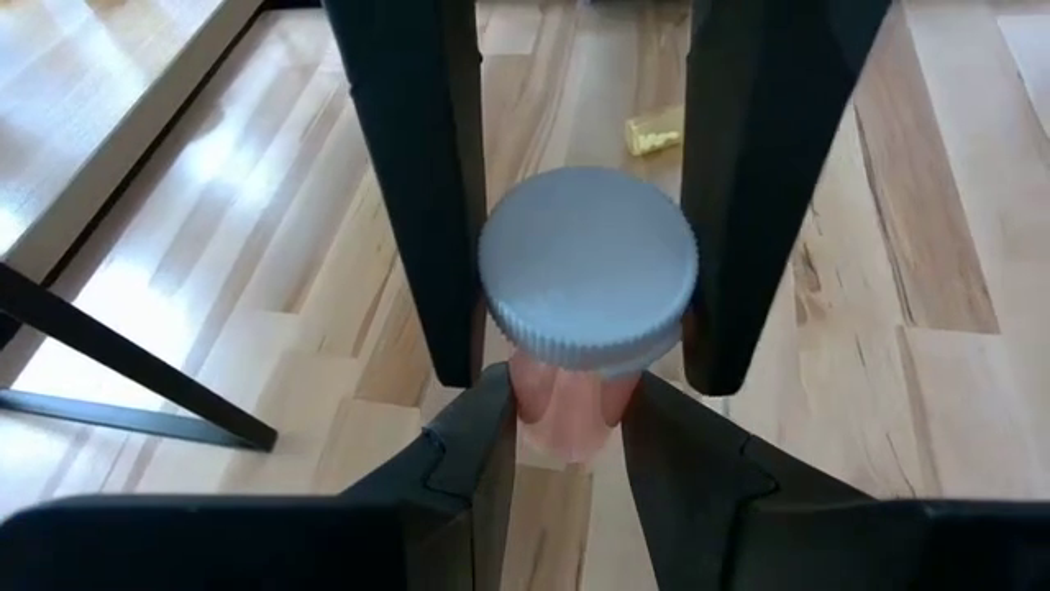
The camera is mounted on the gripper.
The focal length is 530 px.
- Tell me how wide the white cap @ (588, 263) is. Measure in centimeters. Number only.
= 2.7
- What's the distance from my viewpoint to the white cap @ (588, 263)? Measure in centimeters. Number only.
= 6.6
